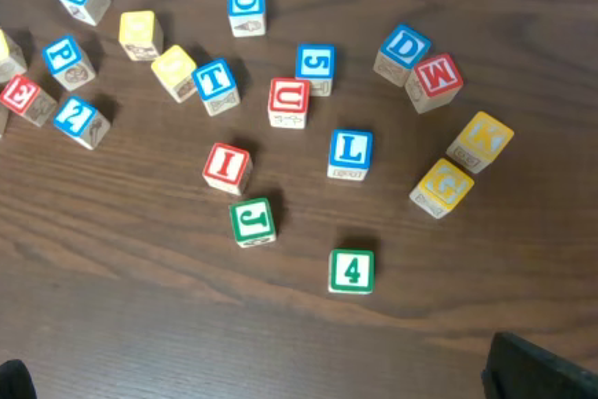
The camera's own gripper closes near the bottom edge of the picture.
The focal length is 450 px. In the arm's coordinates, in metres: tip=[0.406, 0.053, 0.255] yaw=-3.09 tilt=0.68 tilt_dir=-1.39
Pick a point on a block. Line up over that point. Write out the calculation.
Block: pixel (446, 183)
Where the gripper would land: (281, 348)
Offset right in the picture ~ 0.123 m
Offset up in the picture ~ 0.119 m
Picture right, in the arm's axes = (cos(yaw), sin(yaw)) = (cos(-3.09), sin(-3.09)) = (-0.999, -0.052)
Picture up, in the arm's axes = (-sin(yaw), cos(yaw)) = (0.052, -0.999)
Move = offset right * picture right + offset up * picture up = 0.123 * (-0.999, -0.052) + 0.119 * (0.052, -0.999) = (-0.117, -0.125) m
New position = tip + move = (0.406, 0.053) + (-0.117, -0.125) = (0.289, -0.072) m
Distance to move = sqrt((-0.117)**2 + (-0.125)**2) = 0.171 m
Lined up before moving (within 0.02 m)? 0.171 >= 0.02, so no
